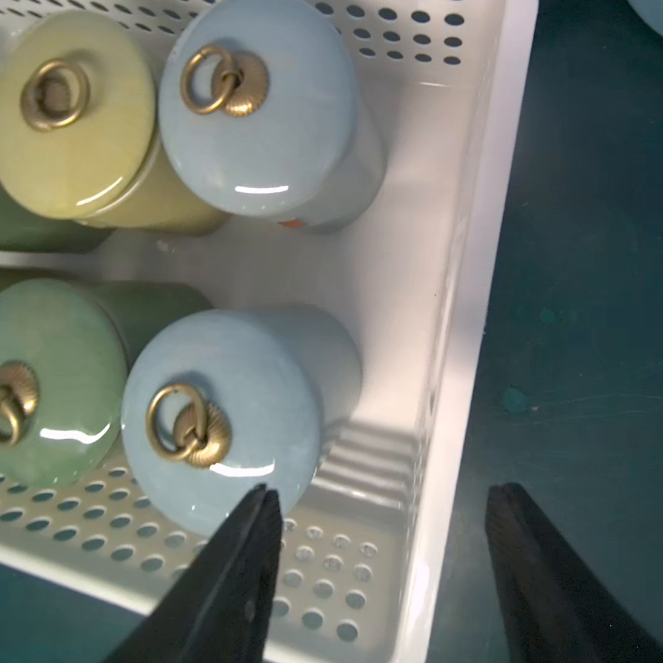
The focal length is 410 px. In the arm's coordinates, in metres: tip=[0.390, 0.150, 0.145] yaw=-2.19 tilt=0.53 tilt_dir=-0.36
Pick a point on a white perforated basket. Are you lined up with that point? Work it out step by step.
White perforated basket: pixel (478, 205)
Going straight down, the gripper lands at: (413, 398)
Gap right in the picture ≈ 0.029 m
Gap up in the picture ≈ 0.082 m
Picture right, in the arm's axes = (cos(yaw), sin(yaw)) = (cos(-2.19), sin(-2.19)) = (-0.580, -0.814)
Picture up, in the arm's axes = (-sin(yaw), cos(yaw)) = (0.814, -0.580)
Move = gap right × picture right + gap up × picture up = 0.029 × (-0.580, -0.814) + 0.082 × (0.814, -0.580) = (0.050, -0.071) m
New position = tip + move = (0.390, 0.150) + (0.050, -0.071) = (0.440, 0.079) m
Length of the move = √(0.050² + (-0.071)²) = 0.087 m
Lined up (within 0.02 m)? 0.087 ≥ 0.02, so no
